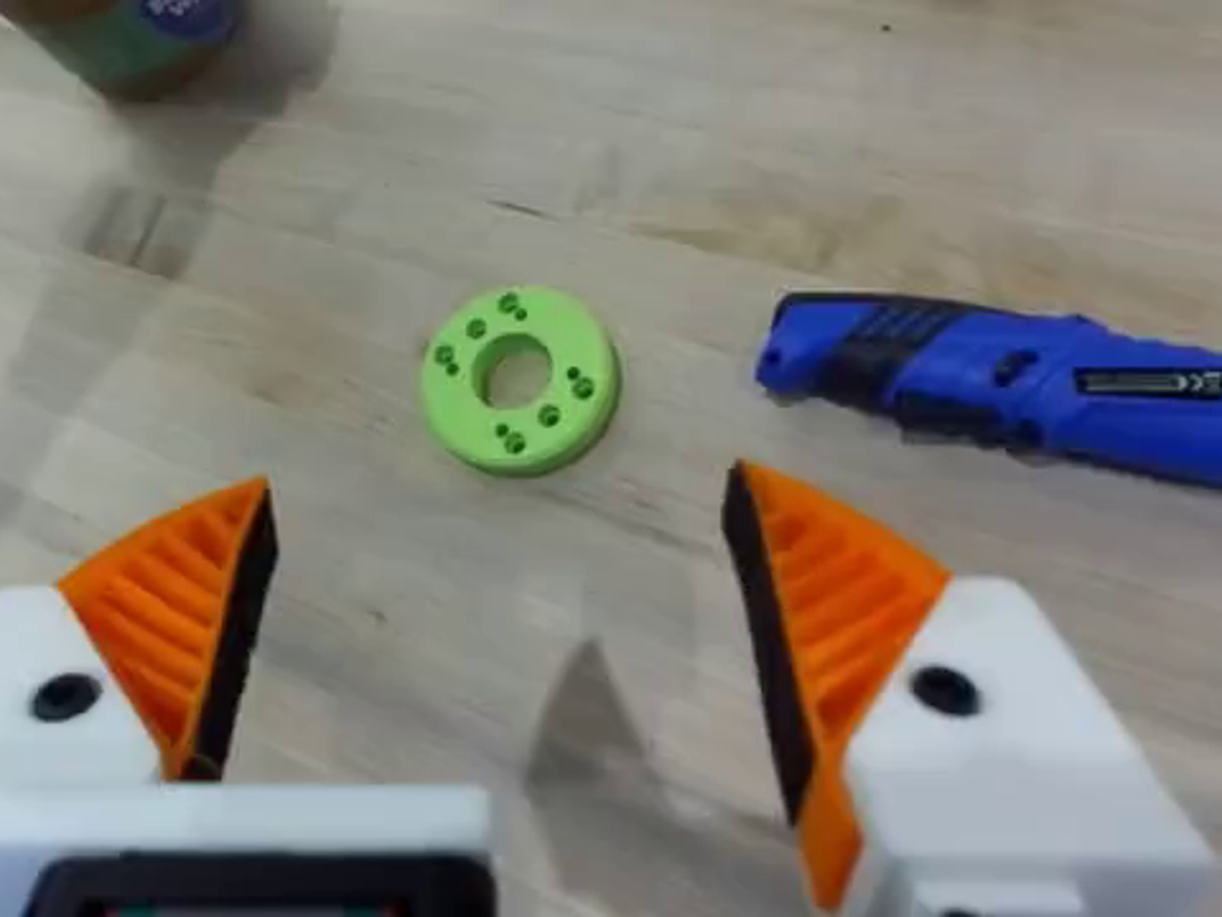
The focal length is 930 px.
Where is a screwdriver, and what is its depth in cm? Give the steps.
Pixel: (1027, 413)
Endpoints: (1013, 453), (1038, 315)
Span in the image = √((1038 - 1013)² + (453 - 315)²) = 140 px
True span ≈ 5.2 cm
Distance = focal length × true span / span in the image = 930 × 5.2 / 140 = 34.5 cm
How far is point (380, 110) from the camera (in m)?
0.52
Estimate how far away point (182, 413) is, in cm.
49.1
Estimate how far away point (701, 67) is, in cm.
46.6
